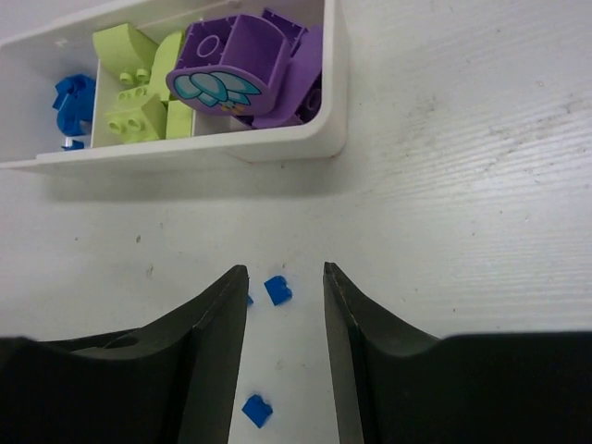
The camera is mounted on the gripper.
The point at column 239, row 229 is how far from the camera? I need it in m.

0.242 m

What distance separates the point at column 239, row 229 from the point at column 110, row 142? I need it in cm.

11.3 cm

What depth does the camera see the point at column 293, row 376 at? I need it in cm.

21.8 cm

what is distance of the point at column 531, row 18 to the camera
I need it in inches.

7.3 in

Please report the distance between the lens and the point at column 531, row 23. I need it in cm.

18.5 cm

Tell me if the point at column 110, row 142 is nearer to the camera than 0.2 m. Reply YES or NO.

NO

